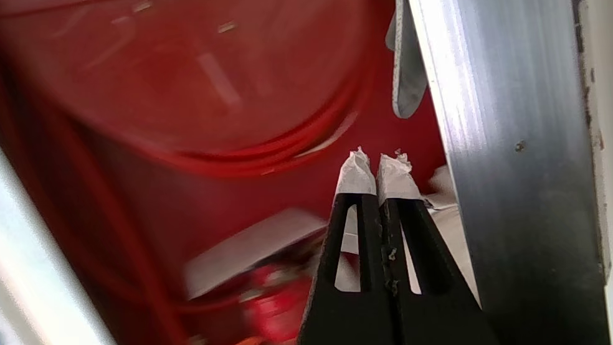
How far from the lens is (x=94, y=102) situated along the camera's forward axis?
457mm

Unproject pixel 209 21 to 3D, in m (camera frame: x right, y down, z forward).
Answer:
(-0.106, -0.167, 0.459)

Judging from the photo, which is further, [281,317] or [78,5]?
[281,317]

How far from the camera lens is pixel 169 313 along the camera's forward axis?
61.0 centimetres

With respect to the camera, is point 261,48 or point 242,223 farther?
point 242,223

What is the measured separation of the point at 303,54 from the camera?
0.494 m

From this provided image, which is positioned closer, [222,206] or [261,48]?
[261,48]

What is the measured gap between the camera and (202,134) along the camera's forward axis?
48.1 cm

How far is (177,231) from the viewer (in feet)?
2.041

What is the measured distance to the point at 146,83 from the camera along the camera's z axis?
0.461 metres

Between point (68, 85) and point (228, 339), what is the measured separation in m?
0.421

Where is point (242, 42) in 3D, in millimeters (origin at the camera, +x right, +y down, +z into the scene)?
(-72, -150, 473)

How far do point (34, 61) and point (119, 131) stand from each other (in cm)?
10.4

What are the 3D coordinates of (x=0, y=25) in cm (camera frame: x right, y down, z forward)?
(-29.9, -14.4, 42.3)

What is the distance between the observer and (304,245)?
63.8 cm

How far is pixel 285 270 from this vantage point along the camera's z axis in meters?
0.626

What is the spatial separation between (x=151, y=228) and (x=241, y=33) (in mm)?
317

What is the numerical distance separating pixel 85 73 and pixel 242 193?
0.274m

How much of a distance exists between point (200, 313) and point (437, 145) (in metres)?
0.488

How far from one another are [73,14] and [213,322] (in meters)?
0.450

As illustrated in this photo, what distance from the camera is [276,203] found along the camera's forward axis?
0.664 m
